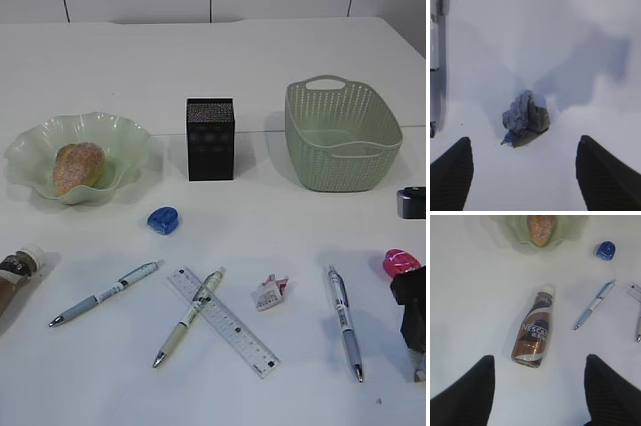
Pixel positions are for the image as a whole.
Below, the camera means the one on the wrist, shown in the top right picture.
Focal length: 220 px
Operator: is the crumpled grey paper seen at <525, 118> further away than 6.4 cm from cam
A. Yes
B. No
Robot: A
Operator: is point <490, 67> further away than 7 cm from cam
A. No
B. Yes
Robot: B
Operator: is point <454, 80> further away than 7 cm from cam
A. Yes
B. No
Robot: A
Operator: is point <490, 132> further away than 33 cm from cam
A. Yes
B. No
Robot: B
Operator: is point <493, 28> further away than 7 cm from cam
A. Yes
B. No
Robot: A
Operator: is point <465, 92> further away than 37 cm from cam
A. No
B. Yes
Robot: A
